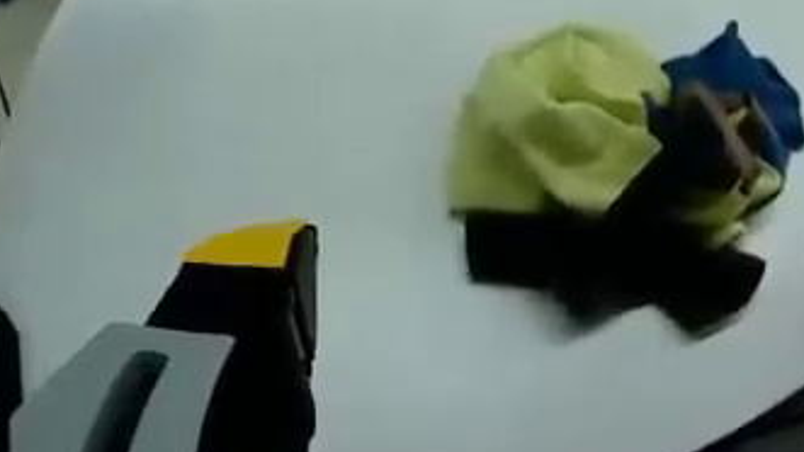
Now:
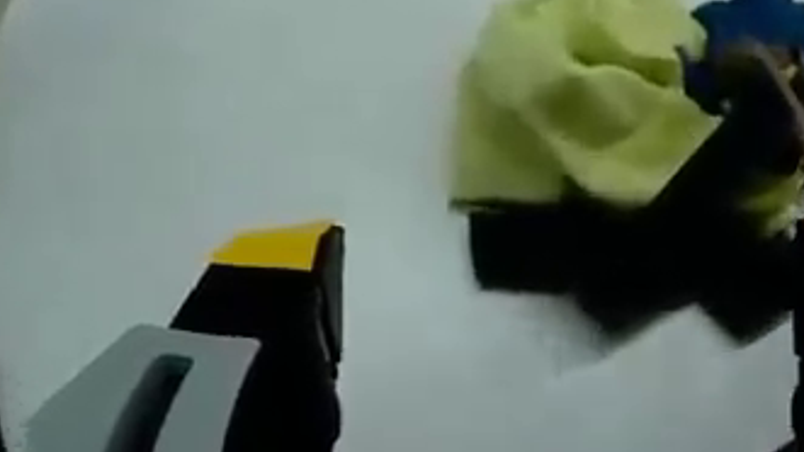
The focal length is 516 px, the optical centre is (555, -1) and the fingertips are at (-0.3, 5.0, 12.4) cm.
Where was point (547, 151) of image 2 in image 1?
[530, 170]
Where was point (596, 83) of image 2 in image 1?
[568, 116]
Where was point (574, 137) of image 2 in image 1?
[550, 157]
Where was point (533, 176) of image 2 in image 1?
[519, 190]
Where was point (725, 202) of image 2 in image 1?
[669, 215]
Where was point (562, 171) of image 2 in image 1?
[541, 185]
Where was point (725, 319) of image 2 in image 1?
[678, 316]
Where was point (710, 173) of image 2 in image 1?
[654, 189]
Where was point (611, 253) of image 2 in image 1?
[581, 256]
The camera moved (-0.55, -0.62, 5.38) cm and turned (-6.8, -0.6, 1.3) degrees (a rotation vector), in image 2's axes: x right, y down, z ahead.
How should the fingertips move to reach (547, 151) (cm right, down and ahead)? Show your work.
Match in image 1: (530, 170)
Lens distortion: small
Without the rotation = (530, 170) rotated by (6.8, 0.6, -1.3) degrees = (539, 105)
Disparity in y = 105 - 151 = -46 px
Pixels from centre = 105 - (-1) = 106 px
Depth = (focal length * move down - pixels from centre * move ahead) / disparity = (516 * (-0.62) - 106 * 5.38) / (-46) = (-319.92 - 570.28) / (-46) = -890.2 / (-46) = 19.4 cm
Right of the camera: about -0.3 cm
Down from the camera: about 5.9 cm
From the fingertips = (right, down, depth) - fingertips = (-0.3, 5.9, 19.4) - (-0.3, 5.0, 12.4) = (0.0, 0.9, 7.0) cm
If I closed now, would that point be between the fingertips? no
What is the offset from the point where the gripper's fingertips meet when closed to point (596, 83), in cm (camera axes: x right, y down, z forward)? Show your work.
Match in image 1: (568, 116)
Lens distortion: small
Without the rotation = (568, 116) rotated by (6.8, 0.6, -1.3) degrees = (575, 53)
Disparity in y = 53 - 83 = -30 px
Pixels from centre = 53 - (-1) = 54 px
Depth = (focal length * move down - pixels from centre * move ahead) / disparity = (516 * (-0.62) - 54 * 5.38) / (-30) = (-319.92 - 290.52) / (-30) = -610.44 / (-30) = 20.3 cm
Right of the camera = (x - centre x) * depth / focal length = (596 - 555) * 20.3 / 516 = 1.6 cm
Down from the camera = (y - centre y) * depth / focal length = (83 - (-1)) * 20.3 / 516 = 3.3 cm
From the fingertips = (right, down, depth) - fingertips = (1.6, 3.3, 20.3) - (-0.3, 5.0, 12.4) = (1.9, -1.7, 7.9) cm
If I closed now, would that point be between the fingertips? no
